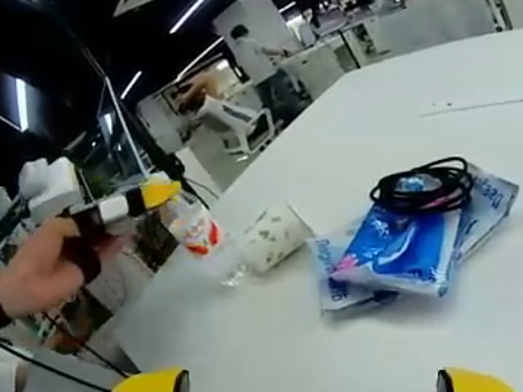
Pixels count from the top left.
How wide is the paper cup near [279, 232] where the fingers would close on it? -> Roughly 56 millimeters.
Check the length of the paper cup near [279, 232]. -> I'd put the paper cup near [279, 232] at 84 millimeters.
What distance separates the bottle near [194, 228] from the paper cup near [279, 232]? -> Around 109 millimeters.
